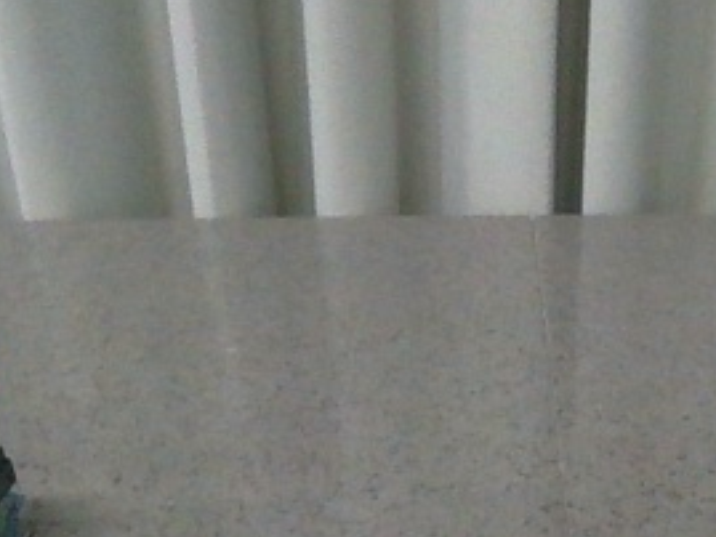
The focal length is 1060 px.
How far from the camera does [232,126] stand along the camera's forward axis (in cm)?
71.5

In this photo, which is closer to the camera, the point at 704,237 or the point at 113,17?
the point at 704,237

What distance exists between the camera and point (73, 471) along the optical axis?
43.3 centimetres

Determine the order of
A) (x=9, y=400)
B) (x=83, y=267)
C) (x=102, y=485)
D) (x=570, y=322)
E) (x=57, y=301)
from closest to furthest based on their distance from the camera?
(x=102, y=485) < (x=9, y=400) < (x=570, y=322) < (x=57, y=301) < (x=83, y=267)

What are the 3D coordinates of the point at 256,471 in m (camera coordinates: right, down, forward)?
(-0.041, 0.082, 0.425)

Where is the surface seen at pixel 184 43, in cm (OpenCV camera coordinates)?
(-10.5, -13.6, 69.0)

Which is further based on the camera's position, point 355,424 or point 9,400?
point 9,400

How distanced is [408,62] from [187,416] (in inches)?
12.77

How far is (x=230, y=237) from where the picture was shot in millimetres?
679

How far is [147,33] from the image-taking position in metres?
0.73

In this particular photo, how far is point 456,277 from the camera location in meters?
0.60

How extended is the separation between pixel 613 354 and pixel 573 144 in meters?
0.24

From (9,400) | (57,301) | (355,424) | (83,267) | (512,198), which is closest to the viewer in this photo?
(355,424)

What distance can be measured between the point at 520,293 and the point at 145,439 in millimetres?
228

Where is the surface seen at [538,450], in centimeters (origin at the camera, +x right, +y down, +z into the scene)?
(7.5, 7.5, 42.9)

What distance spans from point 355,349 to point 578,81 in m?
0.27

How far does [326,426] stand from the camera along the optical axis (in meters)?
0.46

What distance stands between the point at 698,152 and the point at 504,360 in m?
0.29

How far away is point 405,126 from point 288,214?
0.10 metres

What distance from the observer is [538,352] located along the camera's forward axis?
1.685 feet

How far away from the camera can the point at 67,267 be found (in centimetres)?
64.6

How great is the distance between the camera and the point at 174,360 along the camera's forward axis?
522 millimetres

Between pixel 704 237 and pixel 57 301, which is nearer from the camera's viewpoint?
pixel 57 301
